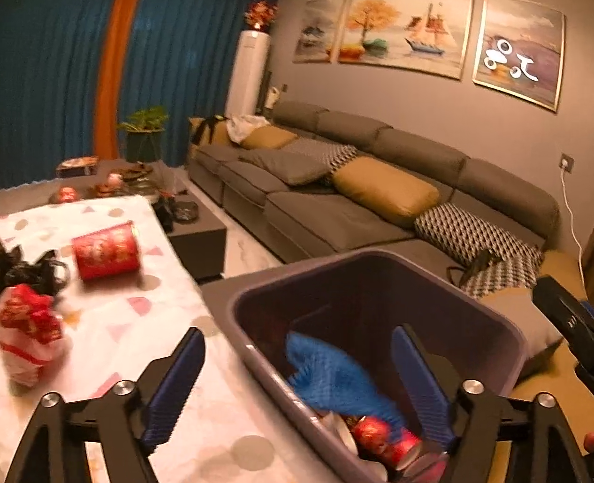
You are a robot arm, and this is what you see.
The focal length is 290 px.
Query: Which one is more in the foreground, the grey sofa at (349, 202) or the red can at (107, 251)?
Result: red can
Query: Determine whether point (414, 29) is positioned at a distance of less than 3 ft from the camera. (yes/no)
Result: no
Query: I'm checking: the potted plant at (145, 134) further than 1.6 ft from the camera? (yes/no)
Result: yes
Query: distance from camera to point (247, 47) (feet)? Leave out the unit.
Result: 8.7
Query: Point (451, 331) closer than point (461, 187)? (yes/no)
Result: yes
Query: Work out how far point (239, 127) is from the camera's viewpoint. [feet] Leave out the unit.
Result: 8.1
